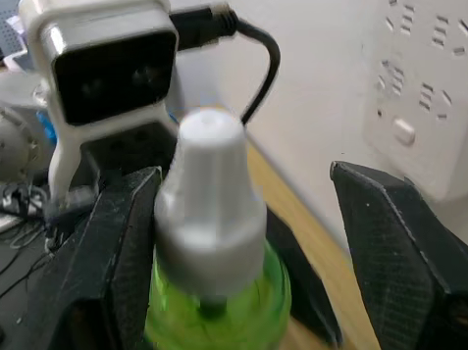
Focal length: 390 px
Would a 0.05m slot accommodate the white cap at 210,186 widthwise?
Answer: yes
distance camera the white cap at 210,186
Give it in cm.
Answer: 8cm
